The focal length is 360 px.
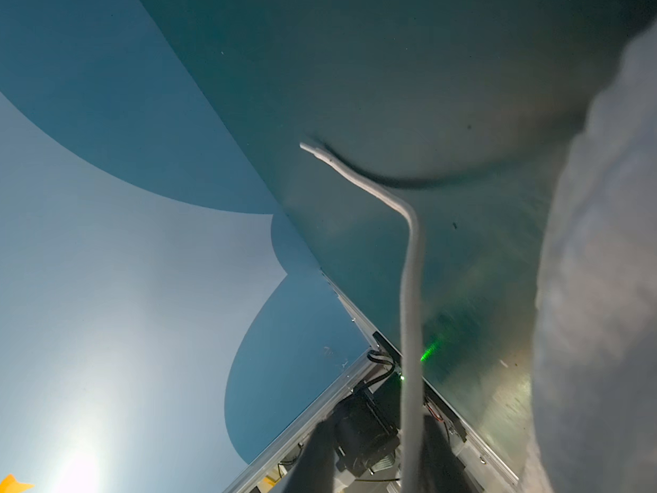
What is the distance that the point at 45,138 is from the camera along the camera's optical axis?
1.723ft

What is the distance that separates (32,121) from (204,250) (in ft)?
0.912

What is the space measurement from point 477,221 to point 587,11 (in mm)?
71

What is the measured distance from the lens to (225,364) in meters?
0.767

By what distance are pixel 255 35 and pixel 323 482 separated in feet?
0.602

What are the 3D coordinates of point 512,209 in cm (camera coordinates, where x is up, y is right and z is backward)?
(1.0, 5.2, -9.5)

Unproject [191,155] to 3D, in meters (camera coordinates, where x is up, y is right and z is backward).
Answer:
(0.138, -0.214, -0.596)

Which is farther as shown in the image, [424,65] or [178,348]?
[178,348]

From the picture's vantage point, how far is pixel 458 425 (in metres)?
0.464

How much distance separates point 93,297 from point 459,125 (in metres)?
0.674

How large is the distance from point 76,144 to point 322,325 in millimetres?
544

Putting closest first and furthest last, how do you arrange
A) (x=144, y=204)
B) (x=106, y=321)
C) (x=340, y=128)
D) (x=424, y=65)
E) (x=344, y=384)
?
1. (x=424, y=65)
2. (x=340, y=128)
3. (x=144, y=204)
4. (x=106, y=321)
5. (x=344, y=384)

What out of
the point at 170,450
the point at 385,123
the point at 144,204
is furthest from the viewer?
the point at 170,450

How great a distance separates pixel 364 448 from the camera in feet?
1.595

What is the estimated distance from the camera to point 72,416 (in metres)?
0.672

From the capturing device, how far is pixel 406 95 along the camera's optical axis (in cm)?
10.4

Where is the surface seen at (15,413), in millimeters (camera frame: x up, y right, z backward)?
(-242, -482, -634)

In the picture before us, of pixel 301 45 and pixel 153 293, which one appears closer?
pixel 301 45

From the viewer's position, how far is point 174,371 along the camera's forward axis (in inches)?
28.49

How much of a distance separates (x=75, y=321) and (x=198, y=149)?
320 mm

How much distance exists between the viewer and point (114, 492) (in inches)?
29.71

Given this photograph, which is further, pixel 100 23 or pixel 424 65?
pixel 100 23

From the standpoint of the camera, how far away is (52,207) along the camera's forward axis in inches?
21.90
